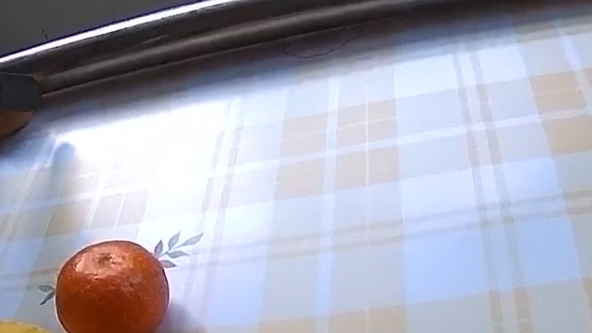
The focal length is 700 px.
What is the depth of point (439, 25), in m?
0.312
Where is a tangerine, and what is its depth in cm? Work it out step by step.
Location: (112, 285)
Opposite edges: (55, 296), (169, 296)
Size in the image = 169 - 55 = 114 px
Real size ~ 3.8 cm
Depth = focal length * real size / size in the image = 700 * 3.8 / 114 = 23.3 cm
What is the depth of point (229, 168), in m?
0.284
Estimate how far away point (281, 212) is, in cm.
25.8
